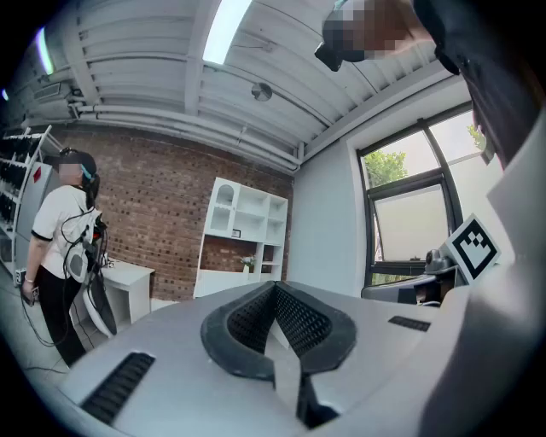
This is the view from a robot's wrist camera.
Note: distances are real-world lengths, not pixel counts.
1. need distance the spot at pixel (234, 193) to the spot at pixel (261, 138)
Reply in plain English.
~3.7 ft
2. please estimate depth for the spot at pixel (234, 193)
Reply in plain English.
The camera is 4.7 ft from the spot at pixel (234, 193).
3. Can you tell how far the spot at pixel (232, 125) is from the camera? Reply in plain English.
5.4 ft, roughly.
